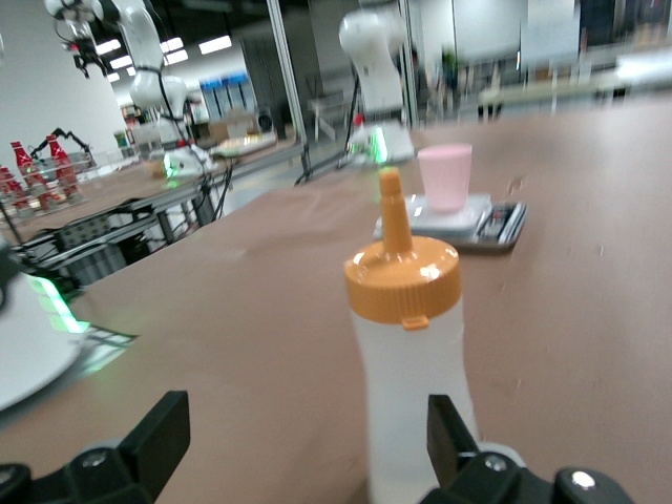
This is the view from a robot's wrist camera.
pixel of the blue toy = no blue toy in this image
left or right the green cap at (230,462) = can't see any green cap
